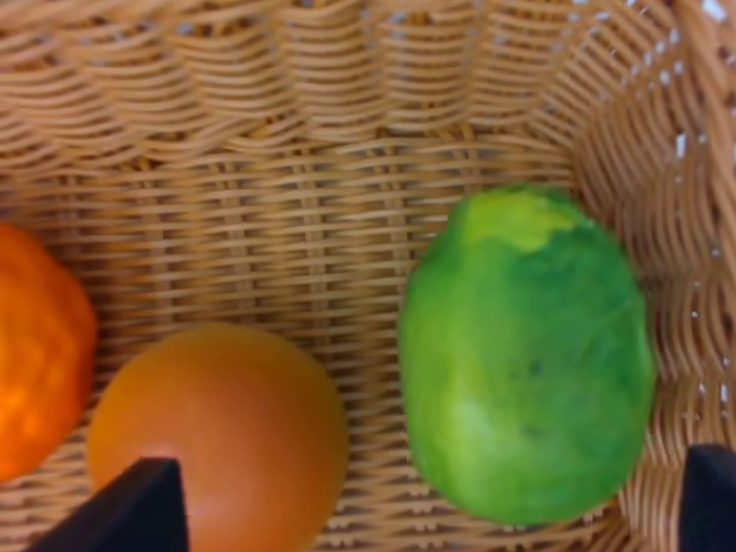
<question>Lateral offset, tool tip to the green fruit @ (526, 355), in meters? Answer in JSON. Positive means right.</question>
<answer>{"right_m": 0.024}</answer>
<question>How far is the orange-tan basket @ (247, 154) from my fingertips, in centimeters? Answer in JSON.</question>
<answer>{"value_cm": 15.0}</answer>
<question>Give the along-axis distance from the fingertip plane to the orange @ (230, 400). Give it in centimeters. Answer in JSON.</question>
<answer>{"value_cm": 7.1}</answer>
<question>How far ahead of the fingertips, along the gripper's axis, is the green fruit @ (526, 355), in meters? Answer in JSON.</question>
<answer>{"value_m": 0.062}</answer>
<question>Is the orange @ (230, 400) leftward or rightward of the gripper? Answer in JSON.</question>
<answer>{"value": "left"}</answer>
